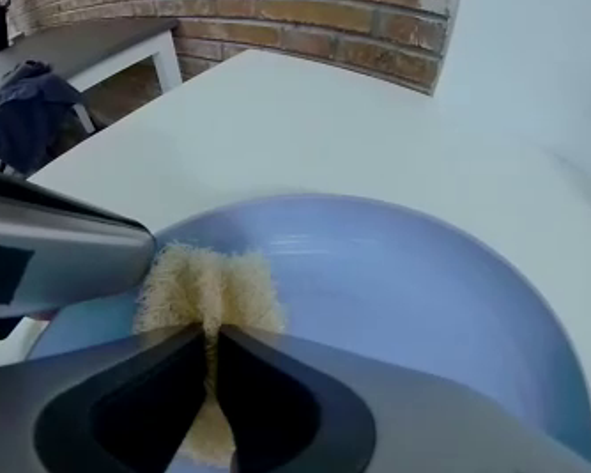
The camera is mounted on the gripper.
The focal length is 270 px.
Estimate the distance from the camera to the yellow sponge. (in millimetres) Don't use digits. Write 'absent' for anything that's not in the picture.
One hundred eighteen millimetres.
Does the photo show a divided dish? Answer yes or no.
No.
